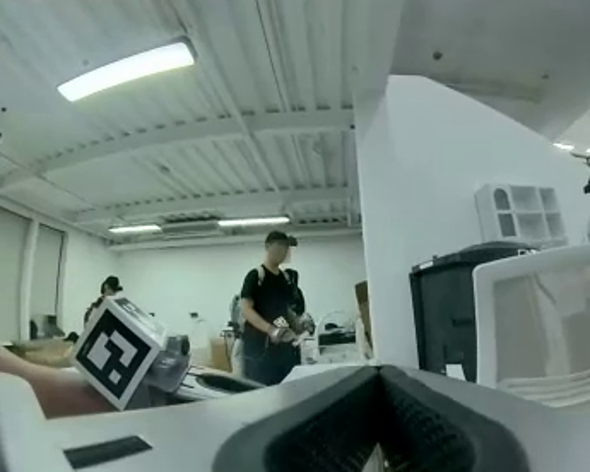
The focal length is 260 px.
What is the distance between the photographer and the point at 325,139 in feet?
9.367

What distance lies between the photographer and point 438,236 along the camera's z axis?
224.0cm

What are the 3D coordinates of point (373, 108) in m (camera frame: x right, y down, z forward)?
(0.552, -0.981, 1.804)

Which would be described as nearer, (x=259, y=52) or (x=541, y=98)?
(x=259, y=52)

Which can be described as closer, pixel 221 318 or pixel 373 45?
pixel 373 45

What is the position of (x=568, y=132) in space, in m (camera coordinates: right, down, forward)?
(6.150, -2.610, 3.647)

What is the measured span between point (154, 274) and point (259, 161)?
3597mm

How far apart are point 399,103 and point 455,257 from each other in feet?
8.111

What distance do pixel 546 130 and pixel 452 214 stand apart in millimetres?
4879

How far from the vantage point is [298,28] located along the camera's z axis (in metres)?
1.581

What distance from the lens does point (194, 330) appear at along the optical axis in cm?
501.0

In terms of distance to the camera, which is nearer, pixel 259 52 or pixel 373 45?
pixel 373 45

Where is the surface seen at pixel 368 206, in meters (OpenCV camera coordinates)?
(0.468, -0.198, 1.633)

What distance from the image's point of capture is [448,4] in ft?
8.478

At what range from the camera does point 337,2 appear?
4.420ft

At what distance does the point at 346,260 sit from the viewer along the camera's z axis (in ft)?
14.575

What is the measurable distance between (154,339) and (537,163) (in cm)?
371.8

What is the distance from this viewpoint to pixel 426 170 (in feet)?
7.982

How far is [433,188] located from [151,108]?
2929mm

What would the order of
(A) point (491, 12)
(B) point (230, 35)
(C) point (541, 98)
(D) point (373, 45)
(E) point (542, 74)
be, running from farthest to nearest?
(C) point (541, 98), (E) point (542, 74), (A) point (491, 12), (B) point (230, 35), (D) point (373, 45)

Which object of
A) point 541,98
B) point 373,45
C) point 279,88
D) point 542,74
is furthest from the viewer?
point 541,98

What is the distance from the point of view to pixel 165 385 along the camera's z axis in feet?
0.661

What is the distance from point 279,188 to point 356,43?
2.679 m
